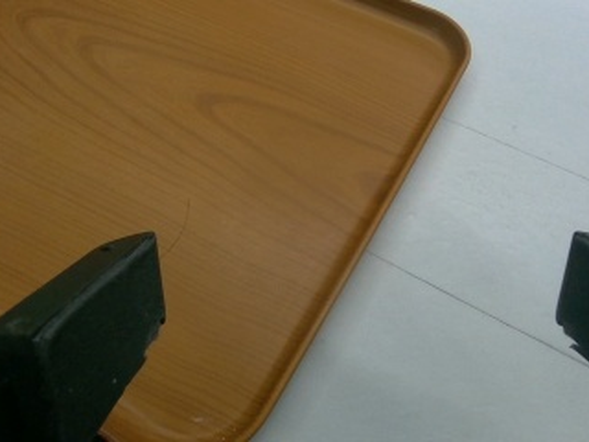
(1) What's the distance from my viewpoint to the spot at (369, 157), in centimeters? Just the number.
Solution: 20.3
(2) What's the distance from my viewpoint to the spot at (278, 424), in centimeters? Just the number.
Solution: 15.4
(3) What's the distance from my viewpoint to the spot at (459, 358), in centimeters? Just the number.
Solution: 16.1
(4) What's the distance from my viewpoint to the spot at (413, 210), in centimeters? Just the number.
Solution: 19.0
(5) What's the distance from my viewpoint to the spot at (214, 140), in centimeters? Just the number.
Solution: 21.0
